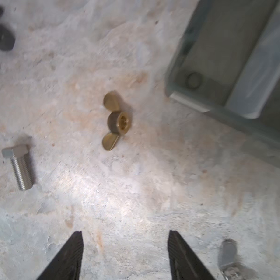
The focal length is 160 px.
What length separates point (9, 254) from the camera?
192 millimetres

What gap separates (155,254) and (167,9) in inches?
9.96

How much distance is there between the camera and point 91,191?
183mm

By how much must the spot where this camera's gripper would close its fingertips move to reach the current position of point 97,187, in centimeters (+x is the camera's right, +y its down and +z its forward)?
(-4.2, -0.1, 9.2)

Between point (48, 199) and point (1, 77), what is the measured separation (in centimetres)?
14.9

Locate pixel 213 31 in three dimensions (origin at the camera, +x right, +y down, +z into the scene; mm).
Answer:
(69, -98, 166)

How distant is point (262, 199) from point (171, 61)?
0.169m

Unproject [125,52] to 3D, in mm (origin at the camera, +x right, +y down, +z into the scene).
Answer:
(-17, -86, 172)

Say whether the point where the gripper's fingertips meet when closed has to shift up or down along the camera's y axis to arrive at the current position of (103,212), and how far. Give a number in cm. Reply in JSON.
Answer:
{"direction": "down", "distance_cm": 2.8}

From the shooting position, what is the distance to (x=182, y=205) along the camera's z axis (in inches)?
7.15

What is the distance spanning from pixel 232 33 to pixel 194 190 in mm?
152

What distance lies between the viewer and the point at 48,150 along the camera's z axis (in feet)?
0.594

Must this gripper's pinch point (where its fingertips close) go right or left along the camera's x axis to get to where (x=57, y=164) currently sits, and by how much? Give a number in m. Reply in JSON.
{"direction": "left", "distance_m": 0.092}

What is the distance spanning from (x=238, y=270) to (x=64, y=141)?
247mm

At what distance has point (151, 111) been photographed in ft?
0.575

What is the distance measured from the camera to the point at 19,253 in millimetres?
191

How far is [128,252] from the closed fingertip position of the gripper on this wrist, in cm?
12.2

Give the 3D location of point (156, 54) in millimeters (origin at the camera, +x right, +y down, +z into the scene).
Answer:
(16, -83, 171)

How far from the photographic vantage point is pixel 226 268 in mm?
173

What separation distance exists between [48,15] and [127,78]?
0.109 meters

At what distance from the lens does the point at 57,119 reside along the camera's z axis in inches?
7.03

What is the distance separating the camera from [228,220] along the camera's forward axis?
0.182m
